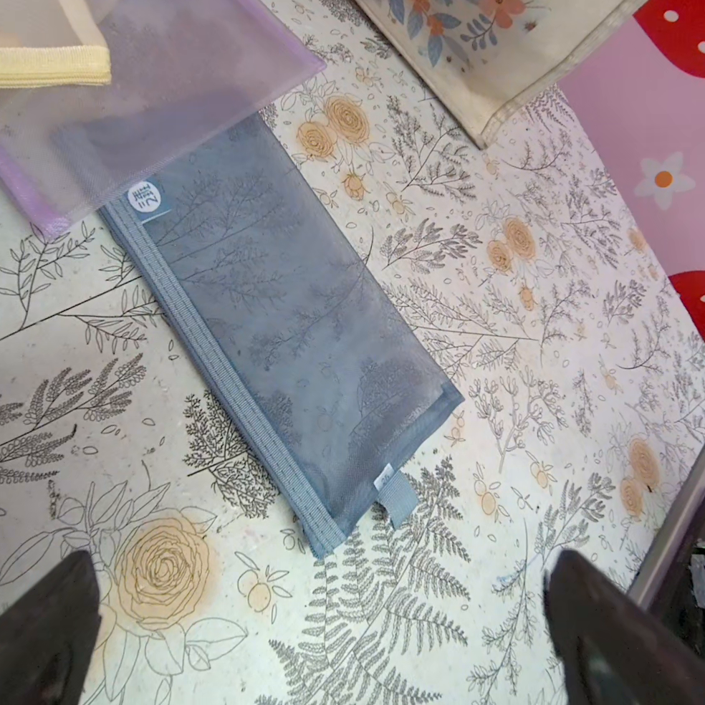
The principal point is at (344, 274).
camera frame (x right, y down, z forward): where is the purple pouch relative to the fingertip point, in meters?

-0.077, -0.190, 0.201

